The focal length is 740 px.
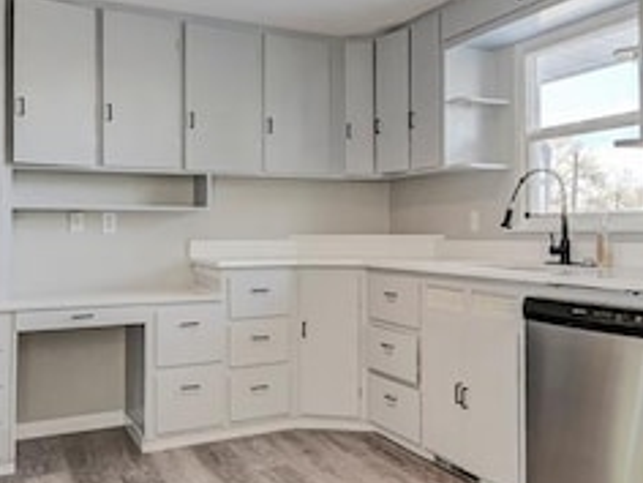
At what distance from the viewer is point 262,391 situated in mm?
4075

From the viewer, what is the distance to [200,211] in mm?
4627

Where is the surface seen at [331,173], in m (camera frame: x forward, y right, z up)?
(4.66, 0.10, 0.42)

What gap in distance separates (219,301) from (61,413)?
1.16 meters

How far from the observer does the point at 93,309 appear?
3.80 m

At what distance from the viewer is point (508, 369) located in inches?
112

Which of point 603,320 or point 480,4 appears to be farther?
point 480,4

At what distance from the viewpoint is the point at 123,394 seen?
4.47 meters

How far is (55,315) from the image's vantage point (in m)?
3.78

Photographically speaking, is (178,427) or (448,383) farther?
(178,427)

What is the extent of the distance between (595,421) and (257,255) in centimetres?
274

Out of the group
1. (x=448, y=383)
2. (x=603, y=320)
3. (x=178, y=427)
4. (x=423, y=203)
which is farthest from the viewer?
(x=423, y=203)

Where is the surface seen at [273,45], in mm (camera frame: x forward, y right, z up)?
(4555, -242, 1164)

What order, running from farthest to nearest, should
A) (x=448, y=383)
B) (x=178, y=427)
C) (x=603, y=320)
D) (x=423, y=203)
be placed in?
1. (x=423, y=203)
2. (x=178, y=427)
3. (x=448, y=383)
4. (x=603, y=320)

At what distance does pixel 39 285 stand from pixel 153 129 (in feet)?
3.47

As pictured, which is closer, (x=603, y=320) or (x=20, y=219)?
(x=603, y=320)

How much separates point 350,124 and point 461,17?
3.61 feet

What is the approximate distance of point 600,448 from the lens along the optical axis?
2.34m

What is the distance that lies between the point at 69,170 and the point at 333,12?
1696 mm

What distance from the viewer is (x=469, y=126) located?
157 inches

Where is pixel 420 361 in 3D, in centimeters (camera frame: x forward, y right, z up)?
(348, 50, -58)

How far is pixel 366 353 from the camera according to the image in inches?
159

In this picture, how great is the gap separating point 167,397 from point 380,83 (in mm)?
2208
